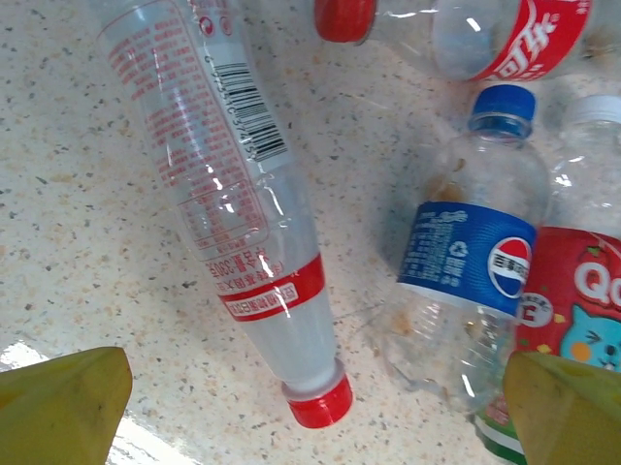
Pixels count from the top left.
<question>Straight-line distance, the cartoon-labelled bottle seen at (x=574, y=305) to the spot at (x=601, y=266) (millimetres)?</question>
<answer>23 mm</answer>
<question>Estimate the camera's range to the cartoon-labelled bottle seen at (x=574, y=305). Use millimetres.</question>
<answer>182 mm</answer>
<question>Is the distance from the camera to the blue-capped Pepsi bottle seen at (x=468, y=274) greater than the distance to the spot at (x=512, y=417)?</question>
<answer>Yes</answer>
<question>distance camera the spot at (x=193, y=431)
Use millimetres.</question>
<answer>174 mm</answer>
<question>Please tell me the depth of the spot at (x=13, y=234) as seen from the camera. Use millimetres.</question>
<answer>155 mm</answer>
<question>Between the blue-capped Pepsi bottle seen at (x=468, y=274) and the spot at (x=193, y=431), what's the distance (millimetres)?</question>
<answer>143 mm</answer>
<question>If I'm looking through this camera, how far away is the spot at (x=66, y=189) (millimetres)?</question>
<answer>161 mm</answer>
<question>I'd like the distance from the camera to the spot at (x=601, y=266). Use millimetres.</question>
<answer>183 mm</answer>
